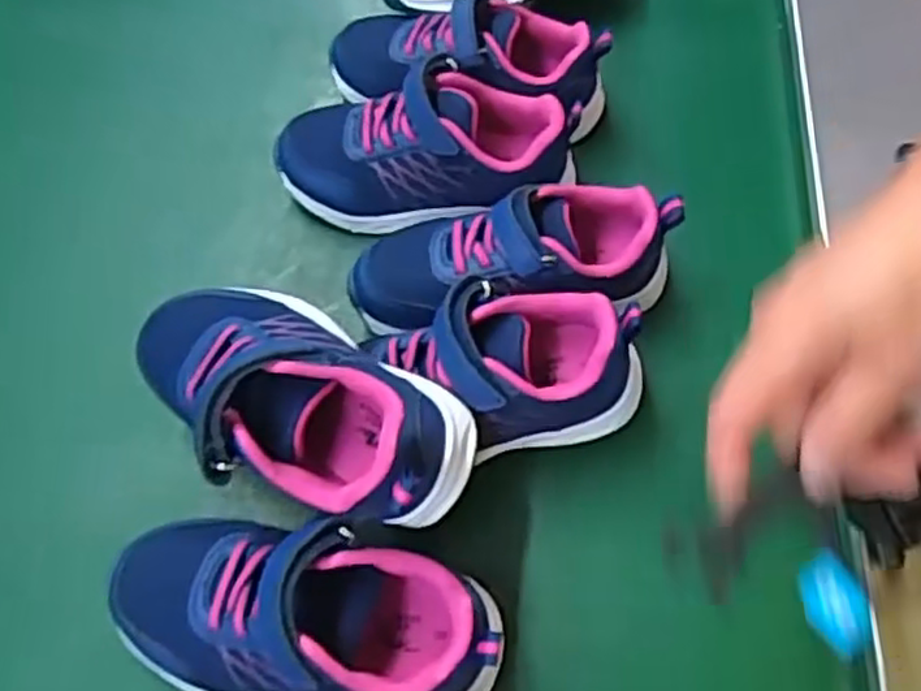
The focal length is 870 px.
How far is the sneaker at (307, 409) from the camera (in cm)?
37.3
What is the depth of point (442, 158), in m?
0.46
